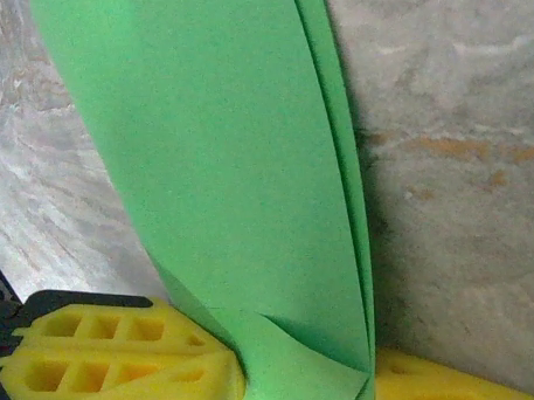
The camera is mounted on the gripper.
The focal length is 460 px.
(1) Before grasping, in my camera's picture, do I need to go up or down to point straight at the marble at pixel column 501, row 39? Use a full sentence.
Solution: In the camera picture, the jaws need to travel toward the marble at pixel column 501, row 39 by going up.
(2) Before grasping, in my camera's picture, do I need to go up or down to point straight at the green sheet at pixel column 171, row 26? Use a full sentence.
Solution: In the camera picture, the jaws need to travel toward the green sheet at pixel column 171, row 26 by going up.
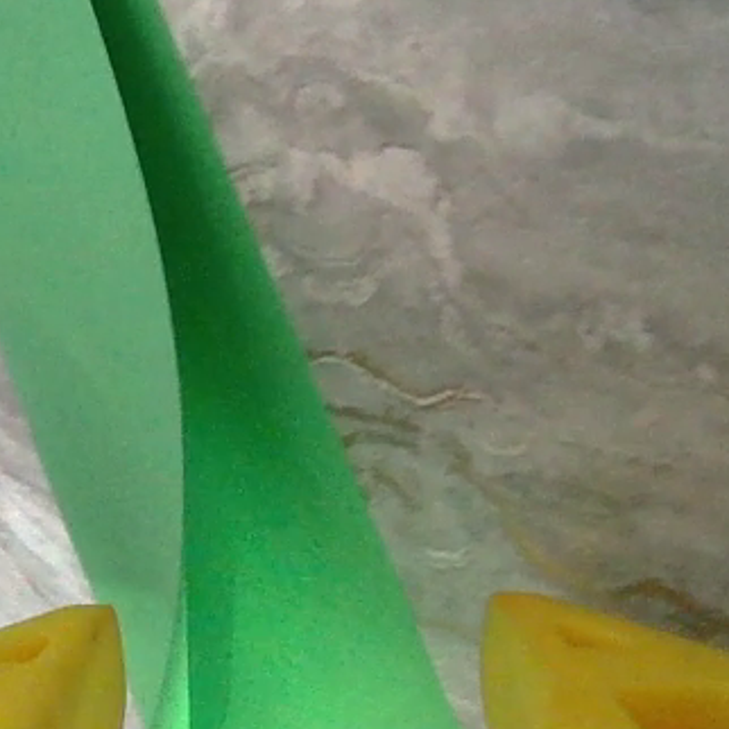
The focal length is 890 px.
(3) Before grasping, in my camera's picture, do I need to go up or down to point straight at the green sheet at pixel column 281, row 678? Use a full sentence.
Solution: In the camera picture, the jaws need to travel toward the green sheet by going down.
(4) Before grasping, in my camera's picture, do I need to go up or down to point straight at the marble at pixel column 614, row 118? Use a full sentence.
Solution: In the camera picture, the jaws need to travel toward the marble at pixel column 614, row 118 by going up.
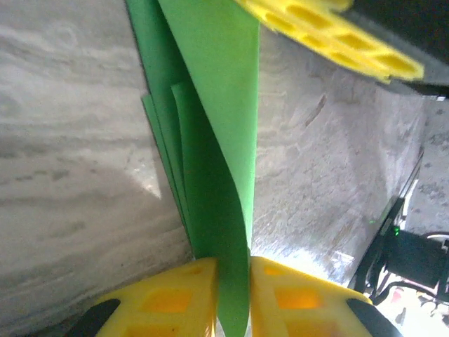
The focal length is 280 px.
(5) Before grasping, in my camera's picture, do I need to go up or down to point straight at the green paper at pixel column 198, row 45? Use a full sentence.
Solution: In the camera picture, the jaws need to travel toward the green paper by going up.
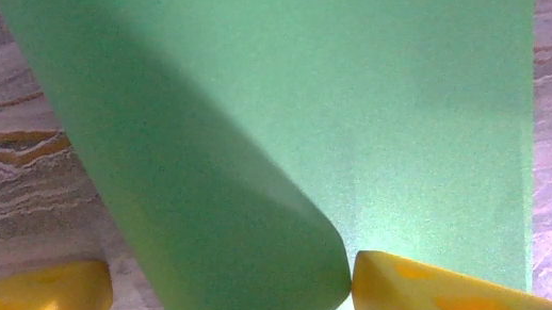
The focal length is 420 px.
(6) Before grasping, in my camera's picture, do I need to go up or down to point straight at the green sheet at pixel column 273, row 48? Use a full sentence.
Solution: In the camera picture, the jaws need to travel toward the green sheet by going up.
